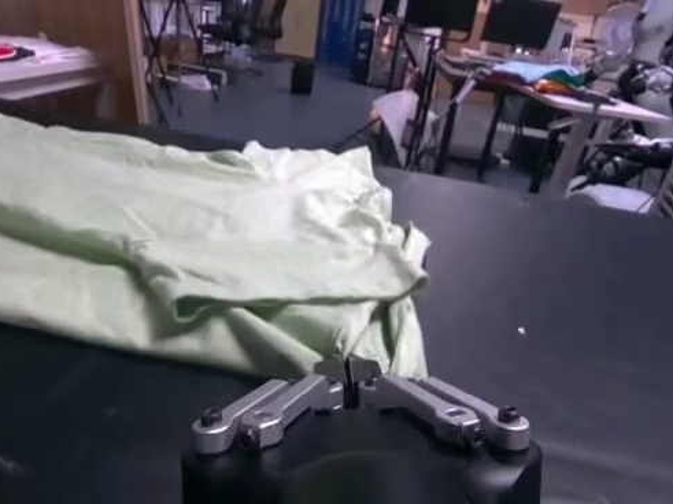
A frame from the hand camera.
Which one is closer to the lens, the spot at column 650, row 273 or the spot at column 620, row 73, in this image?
the spot at column 650, row 273

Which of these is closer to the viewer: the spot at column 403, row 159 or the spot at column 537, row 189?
the spot at column 537, row 189

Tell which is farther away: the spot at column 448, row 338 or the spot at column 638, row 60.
the spot at column 638, row 60

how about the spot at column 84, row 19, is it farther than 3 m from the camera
no

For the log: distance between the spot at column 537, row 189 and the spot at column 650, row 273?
approx. 1.95 m

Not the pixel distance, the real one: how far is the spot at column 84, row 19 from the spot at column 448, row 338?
approx. 1.55 m

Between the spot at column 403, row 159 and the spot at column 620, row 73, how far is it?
approx. 1.30 m

